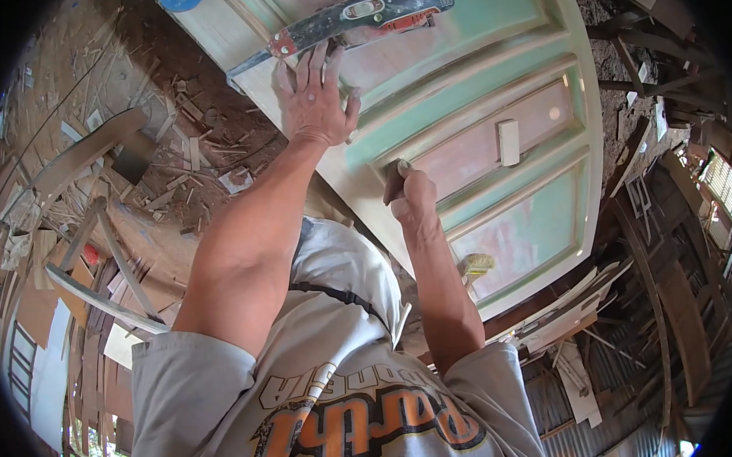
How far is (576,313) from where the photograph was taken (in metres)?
1.154

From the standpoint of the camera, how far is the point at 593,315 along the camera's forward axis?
1224 millimetres

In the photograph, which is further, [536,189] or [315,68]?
[536,189]

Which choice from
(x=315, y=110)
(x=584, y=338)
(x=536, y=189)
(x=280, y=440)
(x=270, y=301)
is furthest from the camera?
(x=584, y=338)

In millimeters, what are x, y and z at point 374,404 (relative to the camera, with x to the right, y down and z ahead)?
(7, 158, 189)

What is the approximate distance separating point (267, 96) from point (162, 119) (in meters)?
1.123

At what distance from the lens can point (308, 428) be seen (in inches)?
5.75

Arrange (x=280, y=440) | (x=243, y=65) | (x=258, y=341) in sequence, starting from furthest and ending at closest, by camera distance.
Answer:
(x=243, y=65) > (x=258, y=341) > (x=280, y=440)

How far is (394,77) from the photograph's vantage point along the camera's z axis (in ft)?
1.287

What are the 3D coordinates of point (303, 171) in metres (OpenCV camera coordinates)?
(-0.085, -0.077, 0.334)

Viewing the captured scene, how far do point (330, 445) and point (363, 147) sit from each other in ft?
1.507

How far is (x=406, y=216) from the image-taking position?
0.418 m

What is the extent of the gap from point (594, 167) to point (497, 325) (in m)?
1.002

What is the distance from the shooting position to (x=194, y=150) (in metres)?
1.118

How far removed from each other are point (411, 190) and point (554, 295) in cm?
120.4

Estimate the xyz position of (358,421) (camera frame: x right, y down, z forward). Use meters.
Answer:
(-0.006, 0.158, 0.164)

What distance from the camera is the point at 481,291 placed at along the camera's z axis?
0.871 m

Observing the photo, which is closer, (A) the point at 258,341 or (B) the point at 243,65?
(A) the point at 258,341

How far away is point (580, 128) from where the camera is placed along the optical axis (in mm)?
457

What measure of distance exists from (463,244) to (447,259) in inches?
12.84

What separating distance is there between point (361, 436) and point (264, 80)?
0.500 meters

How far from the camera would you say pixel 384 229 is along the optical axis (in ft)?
1.938

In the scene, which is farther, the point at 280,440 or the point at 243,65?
the point at 243,65
